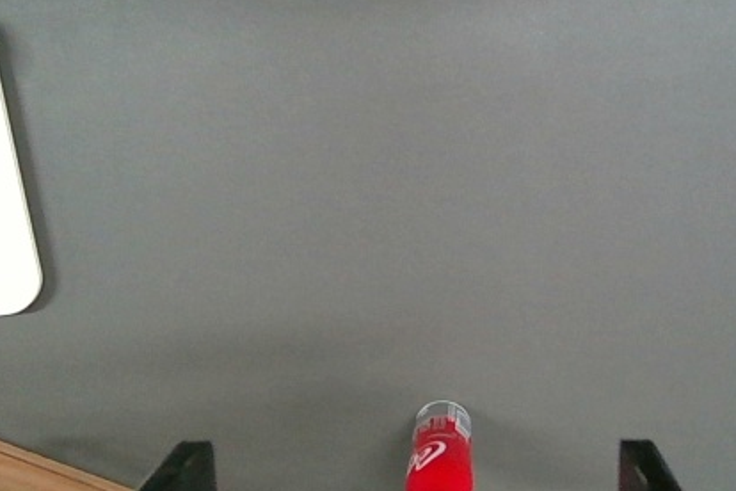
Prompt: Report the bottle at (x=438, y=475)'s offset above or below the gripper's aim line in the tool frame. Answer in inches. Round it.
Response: 7in down.

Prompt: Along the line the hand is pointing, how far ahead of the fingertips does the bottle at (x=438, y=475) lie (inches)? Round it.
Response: About 13in.

